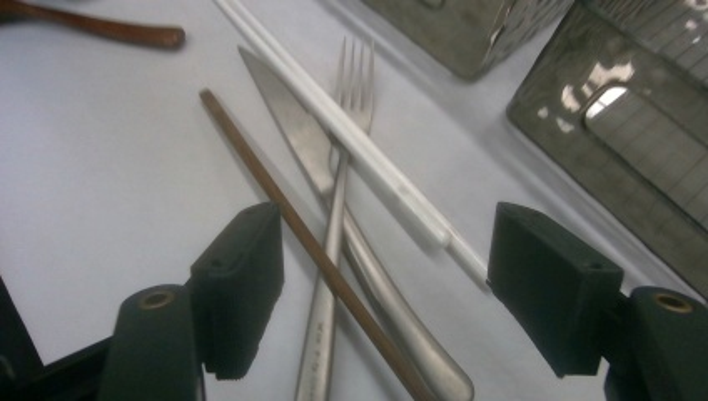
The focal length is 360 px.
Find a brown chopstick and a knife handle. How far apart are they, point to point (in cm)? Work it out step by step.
Brown chopstick: pixel (343, 291), depth ≈ 15.7 cm
Knife handle: pixel (446, 380), depth ≈ 15.3 cm
Offset in the image plane ≈ 5.7 cm
Depth offset = 15.7 - 15.3 = 0.4 cm
Total distance = √(offset in the image plane² + depth offset²) = √(5.7² + 0.4²) = 5.7 cm
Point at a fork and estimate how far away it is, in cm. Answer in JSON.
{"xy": [354, 79], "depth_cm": 22.2}
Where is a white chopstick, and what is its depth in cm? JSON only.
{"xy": [391, 182], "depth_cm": 18.4}
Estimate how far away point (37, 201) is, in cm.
18.5
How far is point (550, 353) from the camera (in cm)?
7.6
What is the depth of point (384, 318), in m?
0.166
